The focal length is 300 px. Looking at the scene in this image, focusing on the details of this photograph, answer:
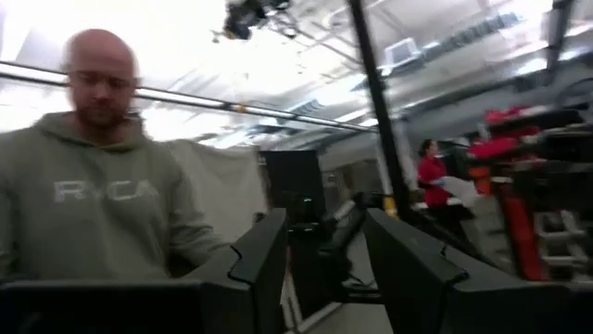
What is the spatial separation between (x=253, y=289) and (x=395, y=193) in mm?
737

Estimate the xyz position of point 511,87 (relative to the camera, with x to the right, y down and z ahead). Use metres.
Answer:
(3.292, -1.246, 4.554)

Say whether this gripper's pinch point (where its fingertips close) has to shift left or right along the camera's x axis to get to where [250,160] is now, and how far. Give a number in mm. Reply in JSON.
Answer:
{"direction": "left", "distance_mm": 453}

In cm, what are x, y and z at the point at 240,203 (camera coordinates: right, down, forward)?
(-49.5, 30.0, 259.4)

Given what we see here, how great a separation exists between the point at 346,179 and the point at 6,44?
15.159 ft

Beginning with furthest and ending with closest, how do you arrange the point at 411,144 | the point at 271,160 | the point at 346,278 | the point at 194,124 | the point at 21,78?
the point at 411,144 → the point at 194,124 → the point at 271,160 → the point at 21,78 → the point at 346,278

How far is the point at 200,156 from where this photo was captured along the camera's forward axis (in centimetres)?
237.5

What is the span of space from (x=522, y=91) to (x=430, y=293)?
18.564 ft

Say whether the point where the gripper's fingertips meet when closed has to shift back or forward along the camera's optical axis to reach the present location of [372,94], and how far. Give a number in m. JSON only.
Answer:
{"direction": "forward", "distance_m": 0.669}

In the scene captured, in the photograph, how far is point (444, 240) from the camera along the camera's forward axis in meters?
0.69

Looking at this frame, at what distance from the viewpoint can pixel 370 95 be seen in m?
0.78

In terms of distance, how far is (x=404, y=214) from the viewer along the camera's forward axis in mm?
736

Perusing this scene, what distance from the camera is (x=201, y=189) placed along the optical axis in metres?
2.31

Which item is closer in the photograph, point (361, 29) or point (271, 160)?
point (361, 29)

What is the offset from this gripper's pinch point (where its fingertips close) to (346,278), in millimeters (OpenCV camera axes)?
(137, 309, 784)

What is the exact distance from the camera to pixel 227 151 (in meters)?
2.62

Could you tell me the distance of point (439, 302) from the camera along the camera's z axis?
61mm

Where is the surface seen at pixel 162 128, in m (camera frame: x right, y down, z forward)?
(-1.404, -0.419, 3.103)

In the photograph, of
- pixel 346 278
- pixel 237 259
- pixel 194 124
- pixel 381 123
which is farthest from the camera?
pixel 194 124

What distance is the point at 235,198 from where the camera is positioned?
2.57 meters

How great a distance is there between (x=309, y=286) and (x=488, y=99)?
4102 mm

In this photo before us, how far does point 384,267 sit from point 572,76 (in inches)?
219.20

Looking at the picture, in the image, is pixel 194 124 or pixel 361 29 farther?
pixel 194 124

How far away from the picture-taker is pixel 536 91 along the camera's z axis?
434.4cm

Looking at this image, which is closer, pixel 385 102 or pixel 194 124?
pixel 385 102

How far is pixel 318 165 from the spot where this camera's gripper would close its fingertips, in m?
3.35

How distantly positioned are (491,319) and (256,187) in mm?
2786
